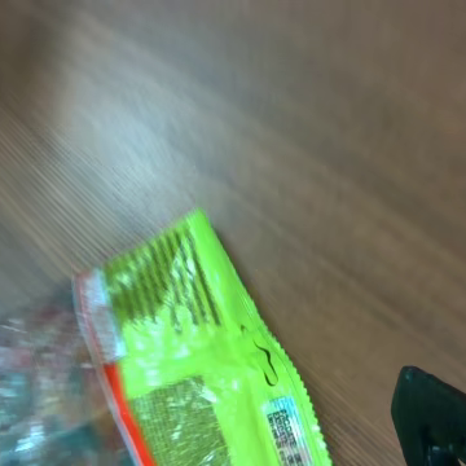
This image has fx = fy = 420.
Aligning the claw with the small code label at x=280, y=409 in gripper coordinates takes 40 mm right and 83 mm down.
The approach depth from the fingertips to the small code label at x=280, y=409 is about 70 mm.
